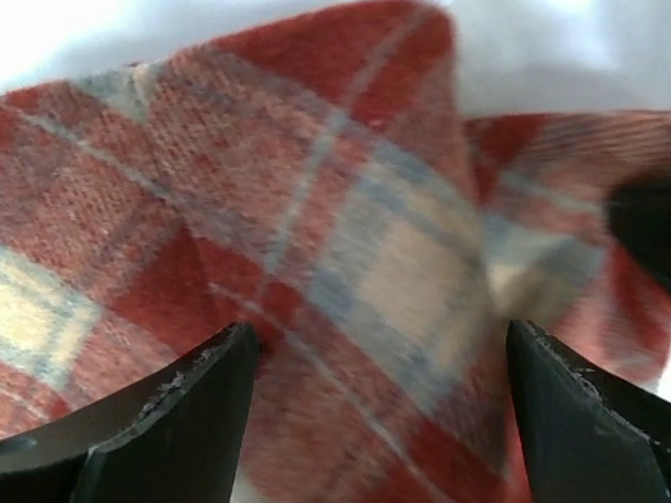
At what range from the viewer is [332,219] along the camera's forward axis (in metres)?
0.136

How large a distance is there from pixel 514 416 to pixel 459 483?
22 millimetres

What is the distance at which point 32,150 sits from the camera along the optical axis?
14.7 centimetres

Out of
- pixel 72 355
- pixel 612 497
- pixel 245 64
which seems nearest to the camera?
pixel 612 497

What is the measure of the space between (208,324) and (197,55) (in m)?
0.063

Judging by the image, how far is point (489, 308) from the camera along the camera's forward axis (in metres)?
0.145

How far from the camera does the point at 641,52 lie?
15.1cm

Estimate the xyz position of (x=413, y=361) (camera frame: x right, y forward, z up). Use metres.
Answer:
(0.019, 0.140, -0.026)

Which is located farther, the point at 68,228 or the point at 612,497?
the point at 68,228

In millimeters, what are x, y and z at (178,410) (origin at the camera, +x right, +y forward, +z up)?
(-25, 95, -25)

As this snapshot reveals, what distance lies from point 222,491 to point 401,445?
44mm

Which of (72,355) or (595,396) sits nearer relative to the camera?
(595,396)

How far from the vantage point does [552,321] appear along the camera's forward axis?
0.152 meters

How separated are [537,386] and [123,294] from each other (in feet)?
0.330

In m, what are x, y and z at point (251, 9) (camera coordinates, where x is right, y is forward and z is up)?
(-0.022, 0.161, 0.064)

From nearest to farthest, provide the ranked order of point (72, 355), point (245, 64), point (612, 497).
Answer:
1. point (612, 497)
2. point (245, 64)
3. point (72, 355)

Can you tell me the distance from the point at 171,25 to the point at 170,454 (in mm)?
120

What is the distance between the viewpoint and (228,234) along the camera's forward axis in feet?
0.462

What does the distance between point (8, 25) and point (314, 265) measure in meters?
0.113

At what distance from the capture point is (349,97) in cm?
13.3

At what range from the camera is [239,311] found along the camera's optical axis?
0.145 meters

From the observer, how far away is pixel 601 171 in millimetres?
143

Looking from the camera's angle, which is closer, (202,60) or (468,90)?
(202,60)
